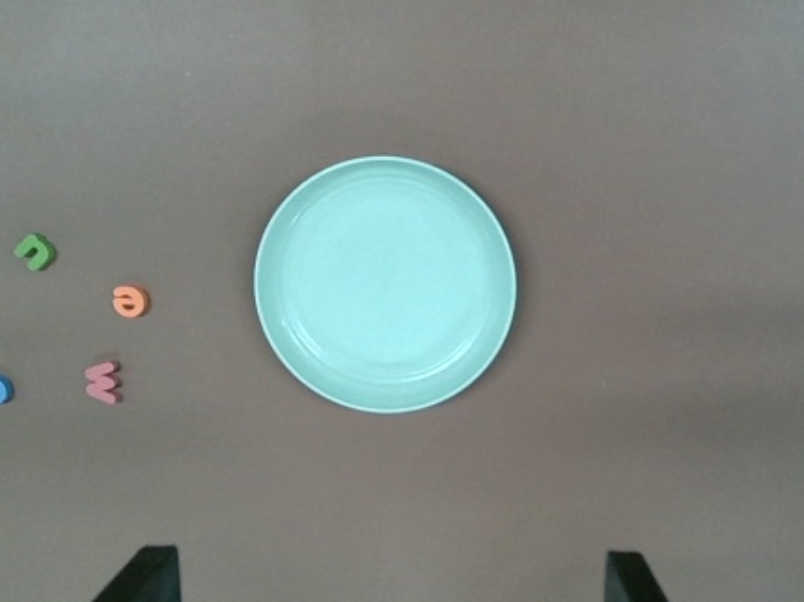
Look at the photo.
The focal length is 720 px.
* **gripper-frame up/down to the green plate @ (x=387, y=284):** 0.03 m up
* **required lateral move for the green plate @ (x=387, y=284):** Left
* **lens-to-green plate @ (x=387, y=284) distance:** 0.56 m
